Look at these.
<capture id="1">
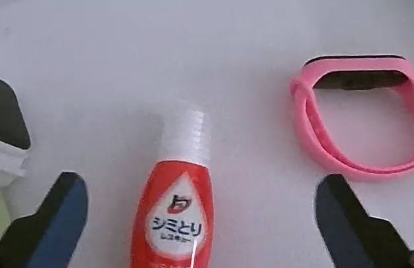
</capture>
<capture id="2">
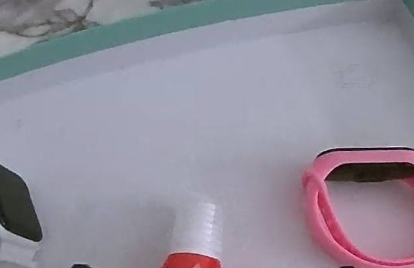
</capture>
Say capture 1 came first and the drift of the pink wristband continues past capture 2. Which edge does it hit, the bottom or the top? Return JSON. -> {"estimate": "the bottom"}
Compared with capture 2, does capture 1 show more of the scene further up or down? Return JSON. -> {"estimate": "down"}
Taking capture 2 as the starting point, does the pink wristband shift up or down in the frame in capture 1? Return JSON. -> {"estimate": "up"}
